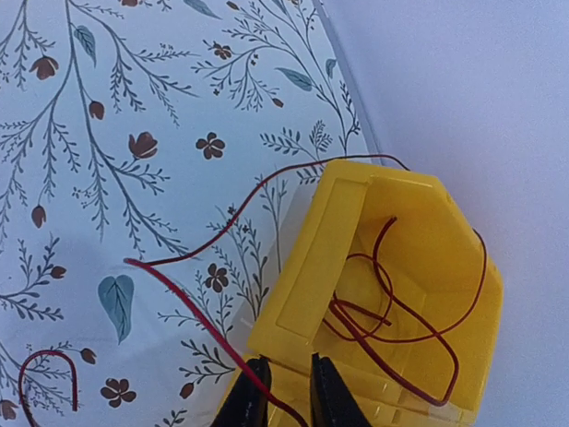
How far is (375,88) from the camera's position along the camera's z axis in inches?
10.96

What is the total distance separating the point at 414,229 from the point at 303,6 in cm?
21.6

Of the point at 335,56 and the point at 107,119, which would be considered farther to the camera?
the point at 335,56

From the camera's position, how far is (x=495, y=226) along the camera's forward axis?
220mm

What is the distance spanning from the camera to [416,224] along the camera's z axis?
192 millimetres

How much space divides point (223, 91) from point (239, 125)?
0.080ft

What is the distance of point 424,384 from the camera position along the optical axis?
20.7 cm

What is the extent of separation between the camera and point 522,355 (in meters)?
0.211

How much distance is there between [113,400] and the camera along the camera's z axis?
120mm

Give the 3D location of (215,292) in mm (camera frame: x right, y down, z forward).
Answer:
(-37, 42, 162)

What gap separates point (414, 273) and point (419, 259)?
0.024m

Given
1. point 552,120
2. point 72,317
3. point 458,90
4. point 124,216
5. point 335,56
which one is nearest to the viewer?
point 72,317

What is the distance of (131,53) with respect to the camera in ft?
0.497

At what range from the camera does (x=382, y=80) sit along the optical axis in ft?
0.885

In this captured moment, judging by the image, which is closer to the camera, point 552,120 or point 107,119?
point 107,119

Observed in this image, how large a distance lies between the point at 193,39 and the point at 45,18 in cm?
9.7

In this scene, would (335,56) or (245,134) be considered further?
(335,56)

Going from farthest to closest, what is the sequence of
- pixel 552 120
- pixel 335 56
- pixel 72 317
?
1. pixel 335 56
2. pixel 552 120
3. pixel 72 317

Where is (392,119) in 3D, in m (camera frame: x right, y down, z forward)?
(0.101, -0.088, 0.274)

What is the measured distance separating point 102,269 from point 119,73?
10.6 cm

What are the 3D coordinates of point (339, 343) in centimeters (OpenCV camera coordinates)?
(3.8, 8.9, 20.1)

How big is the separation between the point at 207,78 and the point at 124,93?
0.054m

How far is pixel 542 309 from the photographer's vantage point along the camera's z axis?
193 millimetres
